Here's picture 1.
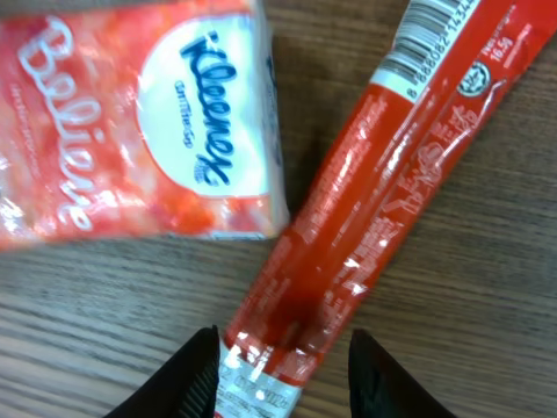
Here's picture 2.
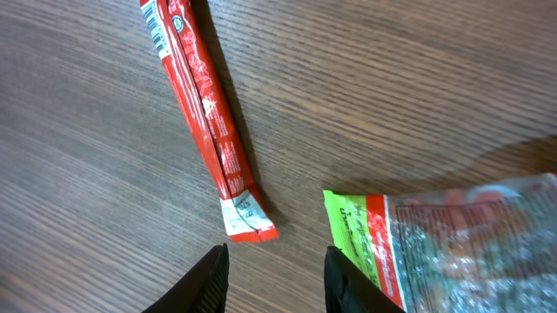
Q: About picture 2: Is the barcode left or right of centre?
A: left
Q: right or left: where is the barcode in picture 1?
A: right
